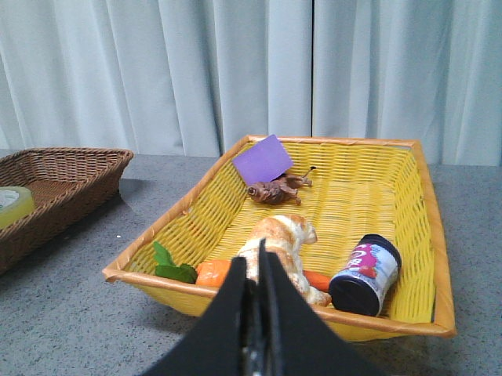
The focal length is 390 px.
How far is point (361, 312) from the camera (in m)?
0.340
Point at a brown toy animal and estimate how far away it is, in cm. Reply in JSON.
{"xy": [281, 189], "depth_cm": 55.1}
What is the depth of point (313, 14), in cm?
67.6
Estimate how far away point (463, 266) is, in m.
0.432
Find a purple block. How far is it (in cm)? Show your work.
Pixel: (267, 160)
Edges: (242, 176), (284, 148)
Size in pixels = sqrt((284 - 242)^2 + (176 - 148)^2) = 50 px
Real size ≈ 7.7 cm
Depth = focal length * real size / size in pixels = 390 * 7.7 / 50 = 60.1 cm
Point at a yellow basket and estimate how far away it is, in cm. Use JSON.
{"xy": [372, 187], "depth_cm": 59.3}
